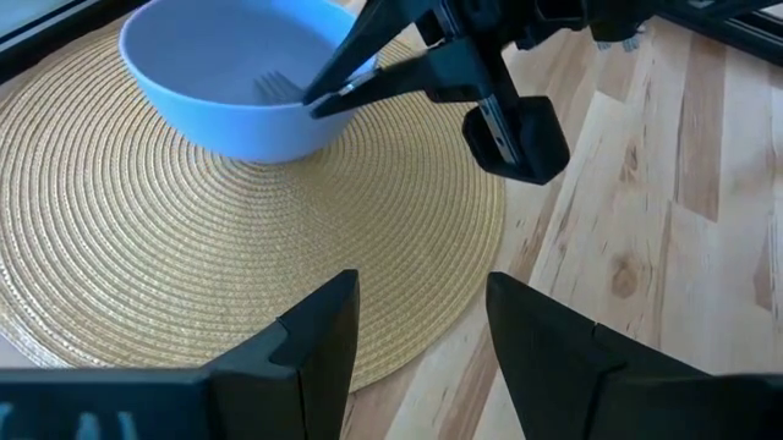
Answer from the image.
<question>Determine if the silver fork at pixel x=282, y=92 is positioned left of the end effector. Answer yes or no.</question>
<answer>yes</answer>
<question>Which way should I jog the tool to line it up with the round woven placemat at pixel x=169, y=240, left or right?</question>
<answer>left</answer>
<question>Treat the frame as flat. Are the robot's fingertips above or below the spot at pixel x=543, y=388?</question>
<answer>above</answer>
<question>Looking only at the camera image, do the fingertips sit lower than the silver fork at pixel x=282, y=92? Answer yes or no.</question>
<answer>yes</answer>
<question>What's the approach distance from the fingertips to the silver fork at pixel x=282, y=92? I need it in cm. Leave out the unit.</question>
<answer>20.7</answer>
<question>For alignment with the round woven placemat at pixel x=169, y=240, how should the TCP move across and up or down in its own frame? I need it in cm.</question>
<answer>left: 15.7 and down: 4.2</answer>
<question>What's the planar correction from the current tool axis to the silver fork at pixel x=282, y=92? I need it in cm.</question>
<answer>left: 9.3 and up: 4.7</answer>
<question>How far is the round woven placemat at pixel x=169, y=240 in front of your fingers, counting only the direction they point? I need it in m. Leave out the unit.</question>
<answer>0.140</answer>
